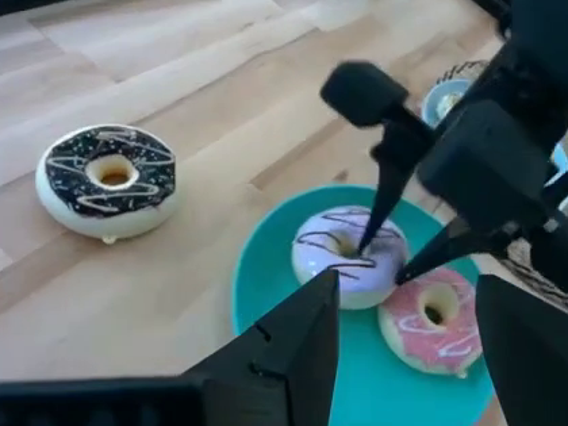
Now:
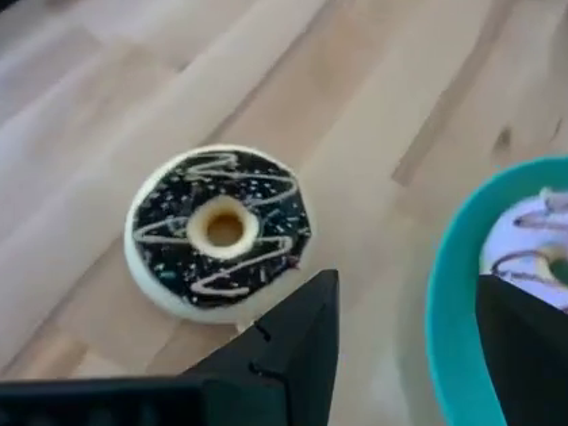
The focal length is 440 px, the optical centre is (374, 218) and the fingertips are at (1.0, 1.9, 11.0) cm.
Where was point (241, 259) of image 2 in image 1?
[119, 191]
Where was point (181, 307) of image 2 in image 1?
[66, 212]
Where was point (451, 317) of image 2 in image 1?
[261, 268]
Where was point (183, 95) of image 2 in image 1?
[114, 97]
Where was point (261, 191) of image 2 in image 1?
[147, 156]
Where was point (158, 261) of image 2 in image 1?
[59, 179]
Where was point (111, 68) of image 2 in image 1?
[65, 69]
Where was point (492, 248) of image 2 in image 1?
[303, 228]
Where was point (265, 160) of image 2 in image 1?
[157, 140]
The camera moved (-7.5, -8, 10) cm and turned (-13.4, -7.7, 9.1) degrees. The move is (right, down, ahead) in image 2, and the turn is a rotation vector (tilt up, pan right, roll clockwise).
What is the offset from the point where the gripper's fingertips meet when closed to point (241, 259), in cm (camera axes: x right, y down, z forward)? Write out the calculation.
Same point in image 1: (119, 191)
Lens distortion: small
With the camera's turn undone = (119, 191) rotated by (13.4, 7.7, -9.1) degrees = (177, 126)
Disparity in y = 126 - 259 = -133 px
Pixels from centre = 126 - 218 = -92 px
Depth = (focal length × move down - pixels from centre × move ahead) / disparity = (440 × (-8) - (-92) × 10) / (-133) = (-3520 - (-920)) / (-133) = -2600 / (-133) = 19.5 cm
Right of the camera = (x - centre x) × depth / focal length = (241 - 374) × 19.5 / 440 = -5.9 cm
Down from the camera = (y - centre y) × depth / focal length = (259 - 218) × 19.5 / 440 = 1.8 cm
Offset = (right, down, depth) - fingertips = (-5.9, 1.8, 19.5) - (1.0, 1.9, 11.0) = (-6.9, -0.1, 8.5) cm
Between the fingers? no
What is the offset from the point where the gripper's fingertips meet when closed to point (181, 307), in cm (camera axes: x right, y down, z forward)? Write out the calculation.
Same point in image 1: (66, 212)
Lens distortion: small
With the camera's turn undone = (66, 212) rotated by (13.4, 7.7, -9.1) degrees = (137, 154)
Disparity in y = 154 - 307 = -153 px
Pixels from centre = 154 - 218 = -64 px
Depth = (focal length × move down - pixels from centre × move ahead) / disparity = (440 × (-8) - (-64) × 10) / (-153) = (-3520 - (-640)) / (-153) = -2880 / (-153) = 18.8 cm
Right of the camera = (x - centre x) × depth / focal length = (181 - 374) × 18.8 / 440 = -8.2 cm
Down from the camera = (y - centre y) × depth / focal length = (307 - 218) × 18.8 / 440 = 3.8 cm
Offset = (right, down, depth) - fingertips = (-8.2, 3.8, 18.8) - (1.0, 1.9, 11.0) = (-9.2, 1.9, 7.8) cm
Between the fingers? no
